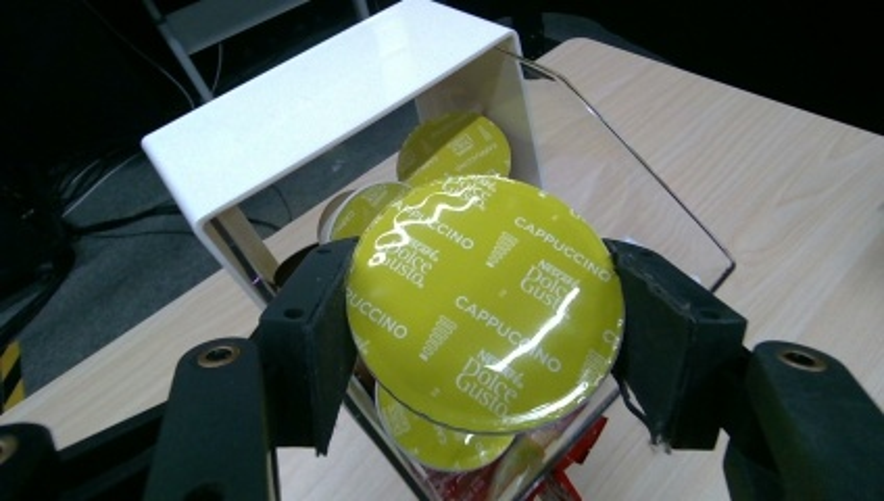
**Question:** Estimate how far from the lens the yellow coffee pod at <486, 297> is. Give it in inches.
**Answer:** The camera is 3.2 inches from the yellow coffee pod at <486, 297>.

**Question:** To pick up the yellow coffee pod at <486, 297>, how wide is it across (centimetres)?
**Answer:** Around 5.2 centimetres, I'd say.

